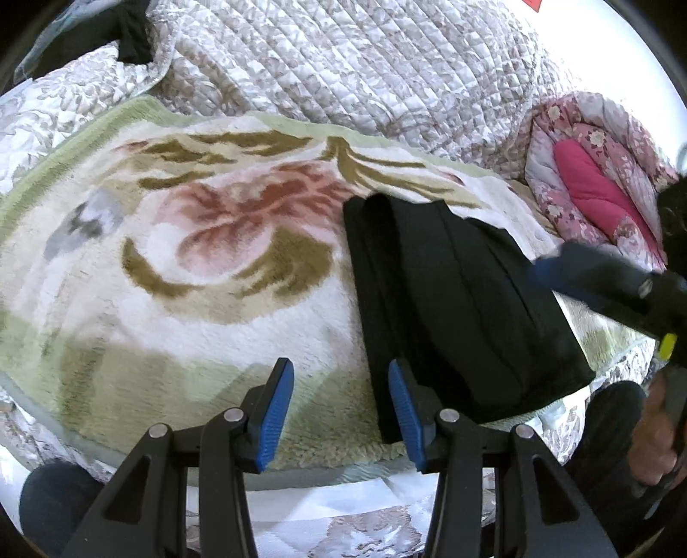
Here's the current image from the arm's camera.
If I drew a straight line from the pants at (451,300) to the floral blanket at (180,274), how long would it be?
Estimated: 18.5 centimetres.

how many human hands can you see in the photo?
there's one hand, over on the right edge.

How far away does the floral blanket at (180,274) sit from the point where this was shot?
16.1 centimetres.

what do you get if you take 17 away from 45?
45 minus 17 is 28.

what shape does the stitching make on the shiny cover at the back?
the stitching makes small diamond shapes.

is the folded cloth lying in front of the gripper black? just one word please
yes

Point (341,353) or point (393,128), farther from camera?
The more distant is point (393,128).

Where along the depth axis is the pants at (451,300), counting from the camera?
That's 16.4 centimetres.

